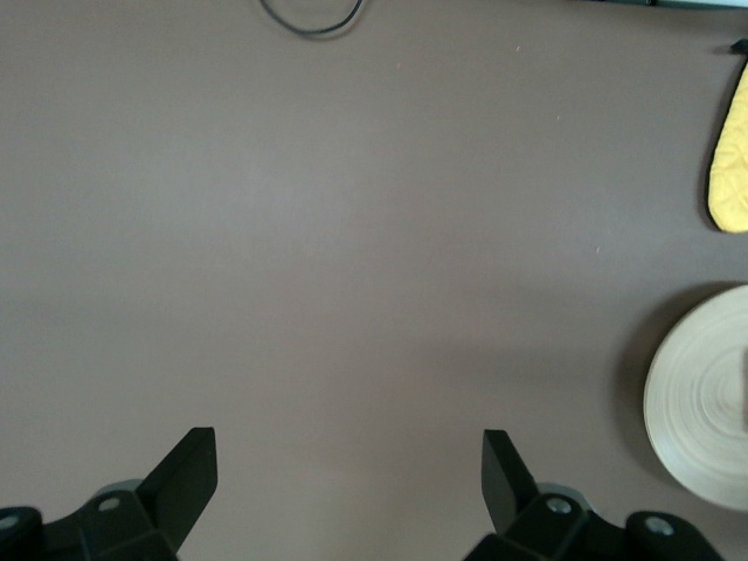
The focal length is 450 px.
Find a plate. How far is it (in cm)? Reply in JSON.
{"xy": [697, 380], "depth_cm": 59.3}
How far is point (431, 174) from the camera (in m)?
0.60
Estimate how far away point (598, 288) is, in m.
0.61
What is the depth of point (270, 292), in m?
0.63
